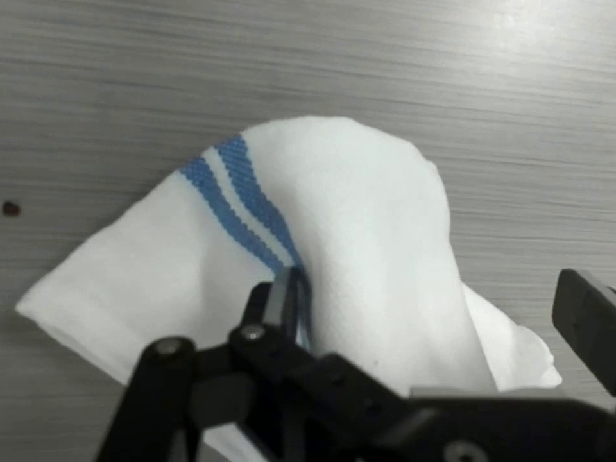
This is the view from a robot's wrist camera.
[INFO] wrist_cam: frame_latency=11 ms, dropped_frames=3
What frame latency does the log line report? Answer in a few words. 11 ms
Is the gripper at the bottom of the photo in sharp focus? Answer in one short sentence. No, the gripper looks somewhat blurry.
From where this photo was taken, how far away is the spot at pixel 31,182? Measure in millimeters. 175 millimetres
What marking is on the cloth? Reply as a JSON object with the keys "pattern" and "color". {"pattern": "stripes", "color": "blue"}
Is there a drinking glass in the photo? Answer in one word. No
